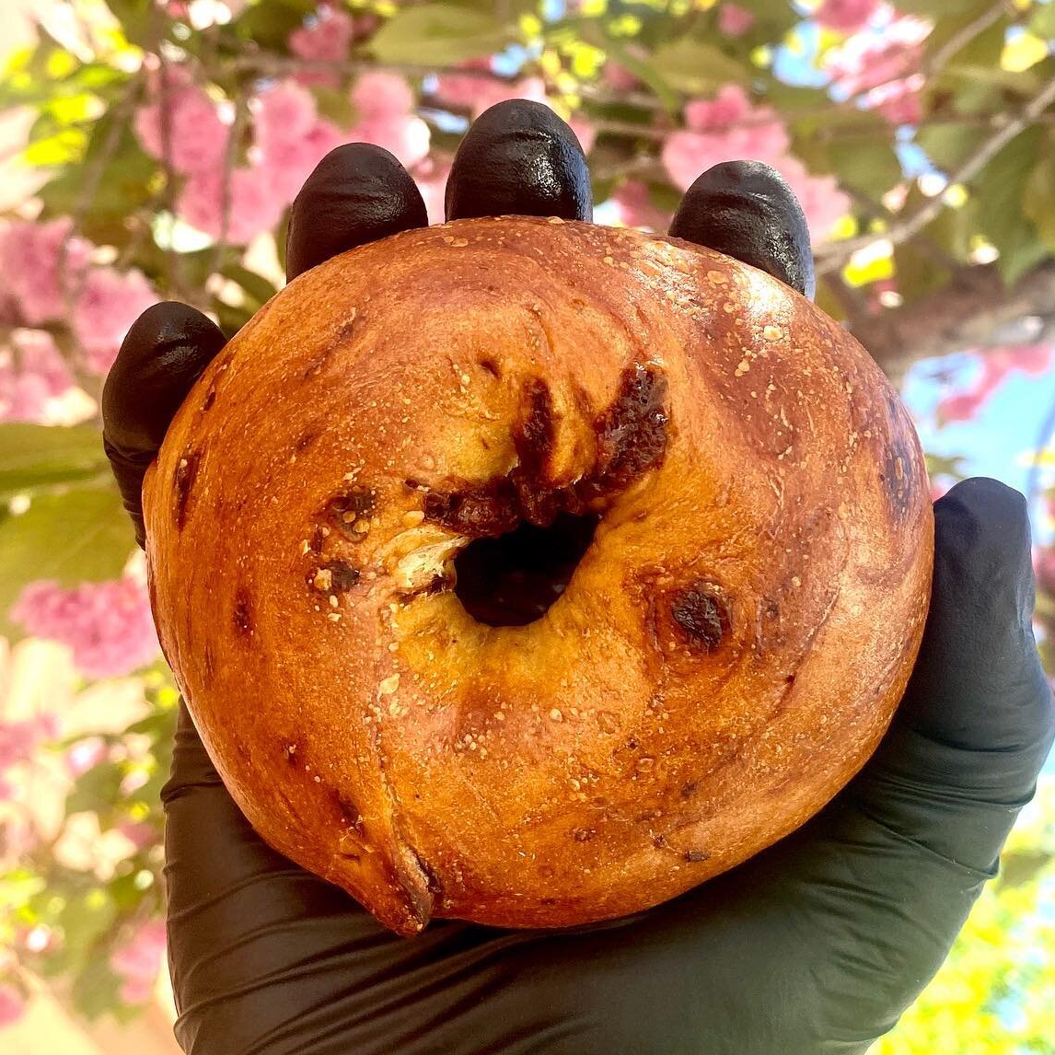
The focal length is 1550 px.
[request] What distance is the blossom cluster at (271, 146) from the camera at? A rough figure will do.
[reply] 50 centimetres
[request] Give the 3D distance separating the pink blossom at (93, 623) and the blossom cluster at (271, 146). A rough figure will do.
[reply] 16 centimetres
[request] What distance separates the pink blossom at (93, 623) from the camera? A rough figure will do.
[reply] 49 centimetres
